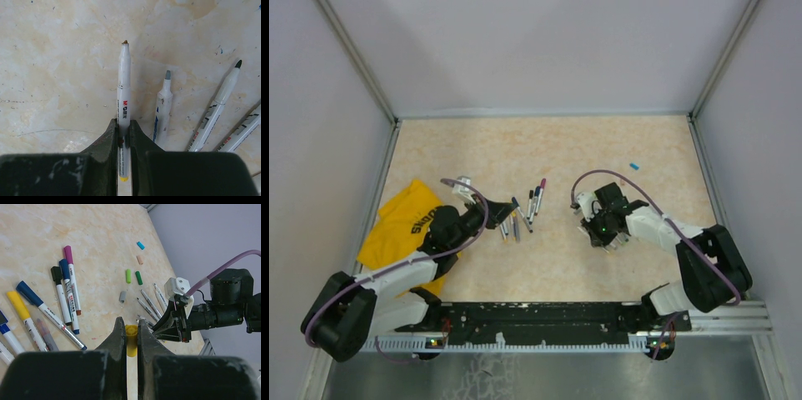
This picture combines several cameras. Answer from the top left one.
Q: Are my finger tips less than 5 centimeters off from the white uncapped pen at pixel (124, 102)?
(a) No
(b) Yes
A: (b)
